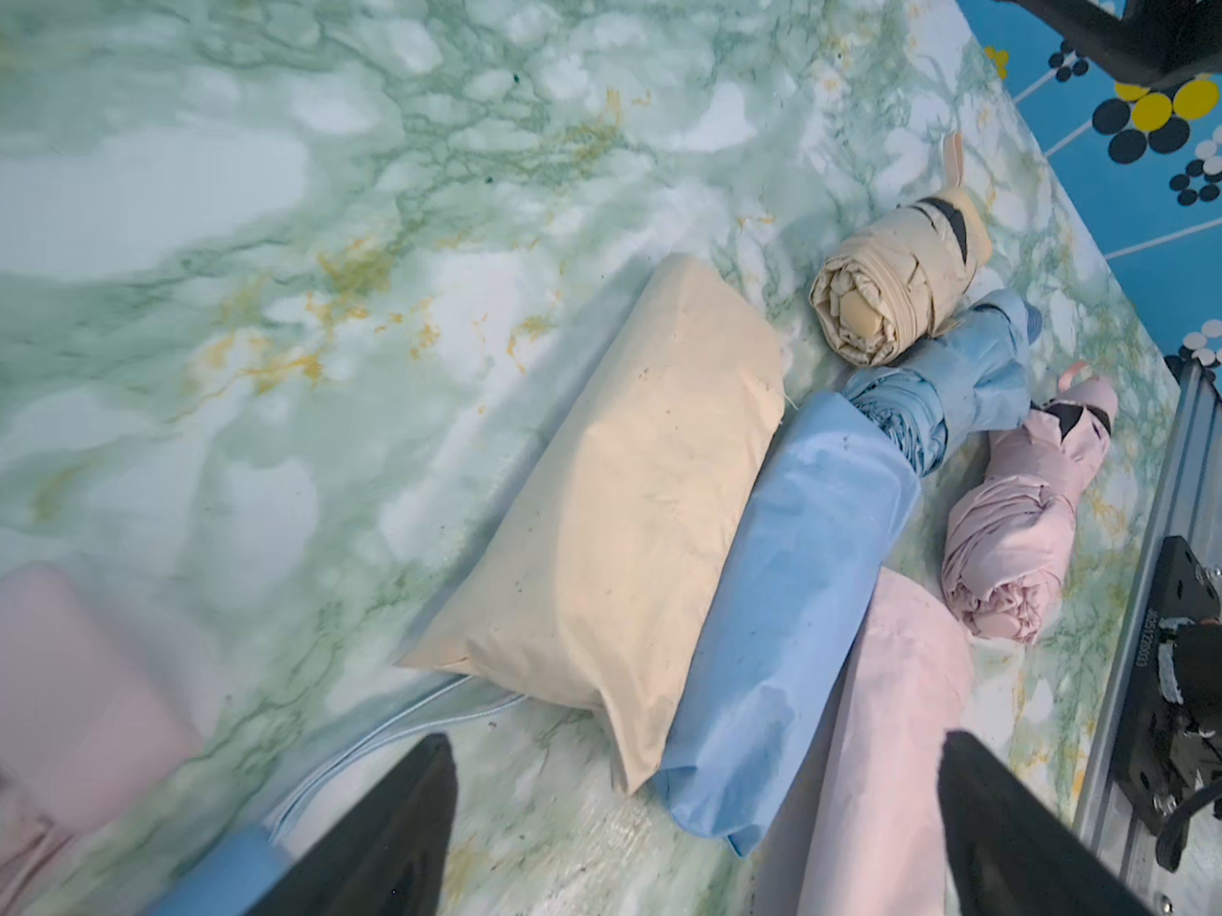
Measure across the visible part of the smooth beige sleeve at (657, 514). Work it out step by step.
Physical span ≈ 16.5 cm
Edges: (539, 698), (775, 334)
Apparent span = √((775 - 539)² + (698 - 334)²) = 434 px
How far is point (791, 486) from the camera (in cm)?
24.3
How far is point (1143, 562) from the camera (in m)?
0.44
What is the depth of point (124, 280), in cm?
16.6
